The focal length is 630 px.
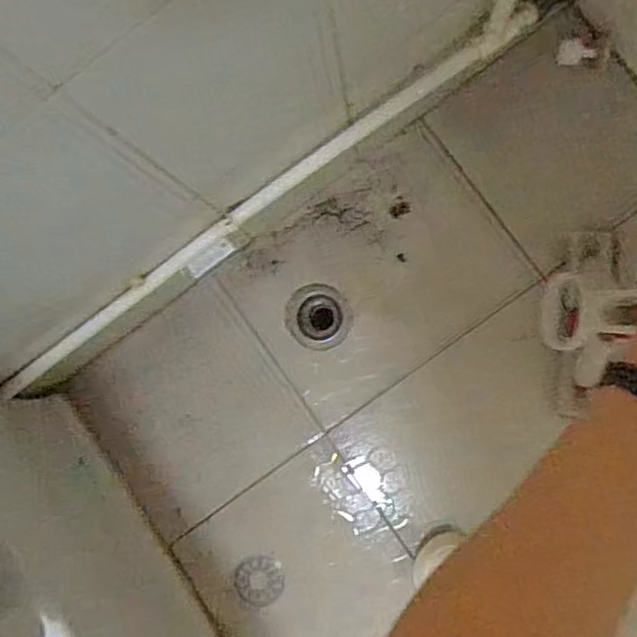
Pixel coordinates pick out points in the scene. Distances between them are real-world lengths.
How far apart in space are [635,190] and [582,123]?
127 mm

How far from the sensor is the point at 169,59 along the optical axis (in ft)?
2.309

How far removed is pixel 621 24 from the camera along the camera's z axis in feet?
2.843

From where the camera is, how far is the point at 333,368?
3.229 feet

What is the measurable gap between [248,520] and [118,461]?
223 mm

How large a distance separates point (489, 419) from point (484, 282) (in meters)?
0.216

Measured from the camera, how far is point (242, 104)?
76.2cm

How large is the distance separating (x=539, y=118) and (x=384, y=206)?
266mm

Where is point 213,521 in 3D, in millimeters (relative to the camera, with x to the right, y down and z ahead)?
(-165, 320, 992)

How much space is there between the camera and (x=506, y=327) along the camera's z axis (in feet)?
3.228

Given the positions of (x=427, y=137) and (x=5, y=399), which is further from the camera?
(x=427, y=137)

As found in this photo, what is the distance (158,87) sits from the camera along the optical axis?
2.302 ft

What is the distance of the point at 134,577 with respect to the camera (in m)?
0.951

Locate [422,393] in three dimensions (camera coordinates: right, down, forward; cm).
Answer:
(16.4, 11.9, 99.8)

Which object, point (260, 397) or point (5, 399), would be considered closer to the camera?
point (5, 399)

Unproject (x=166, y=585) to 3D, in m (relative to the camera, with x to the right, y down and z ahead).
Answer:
(-0.234, 0.411, 0.968)

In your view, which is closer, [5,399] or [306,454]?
[5,399]

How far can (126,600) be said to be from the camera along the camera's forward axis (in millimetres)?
933

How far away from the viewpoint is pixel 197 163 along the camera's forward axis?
29.46 inches

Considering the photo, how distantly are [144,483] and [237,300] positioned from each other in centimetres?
32.6

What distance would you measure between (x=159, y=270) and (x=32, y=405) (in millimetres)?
276
